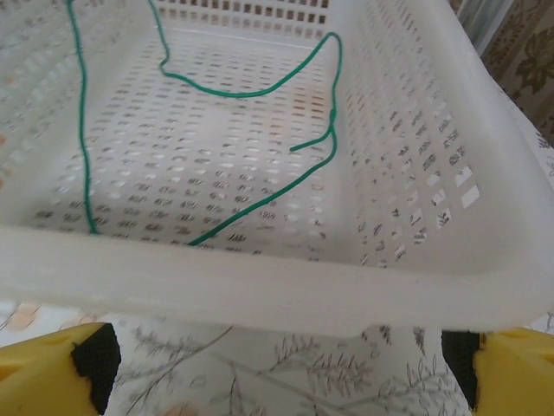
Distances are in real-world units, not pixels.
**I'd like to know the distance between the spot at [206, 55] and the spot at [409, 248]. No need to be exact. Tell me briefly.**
It comes to 27 centimeters.

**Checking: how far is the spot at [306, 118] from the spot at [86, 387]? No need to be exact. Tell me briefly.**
My estimate is 24 centimeters.

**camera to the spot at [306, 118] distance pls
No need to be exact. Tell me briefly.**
That's 28 centimeters.

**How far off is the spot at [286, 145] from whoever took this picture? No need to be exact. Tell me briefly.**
Roughly 25 centimeters.

